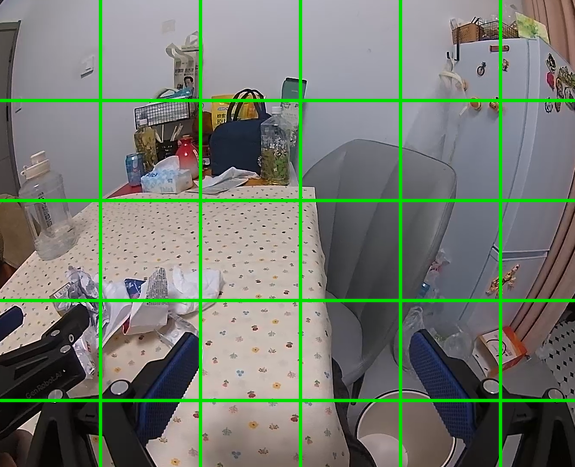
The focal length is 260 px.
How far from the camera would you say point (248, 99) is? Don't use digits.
Eighty-six centimetres
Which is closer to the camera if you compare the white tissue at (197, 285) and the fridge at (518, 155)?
The white tissue
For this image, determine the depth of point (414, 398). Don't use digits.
Forty-eight centimetres
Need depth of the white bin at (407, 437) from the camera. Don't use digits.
Fifty-two centimetres
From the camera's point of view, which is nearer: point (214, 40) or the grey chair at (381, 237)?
The grey chair at (381, 237)
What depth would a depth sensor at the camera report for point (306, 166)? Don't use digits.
One hundred sixteen centimetres
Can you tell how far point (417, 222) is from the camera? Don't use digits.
Fifty centimetres
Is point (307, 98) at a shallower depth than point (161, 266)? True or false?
False
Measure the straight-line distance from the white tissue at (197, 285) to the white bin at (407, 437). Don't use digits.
Seventy centimetres
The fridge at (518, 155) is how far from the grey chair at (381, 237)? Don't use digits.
Sixty-three centimetres
